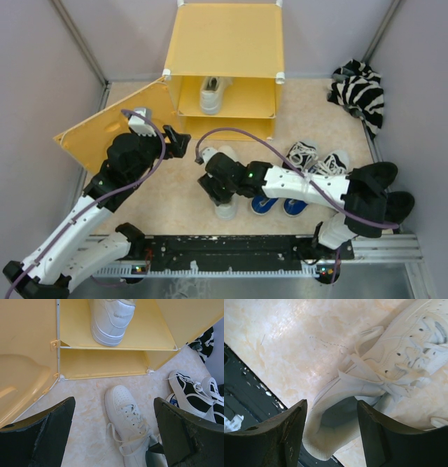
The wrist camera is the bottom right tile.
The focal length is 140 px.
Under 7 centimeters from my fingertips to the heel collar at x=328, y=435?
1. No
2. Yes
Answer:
2.
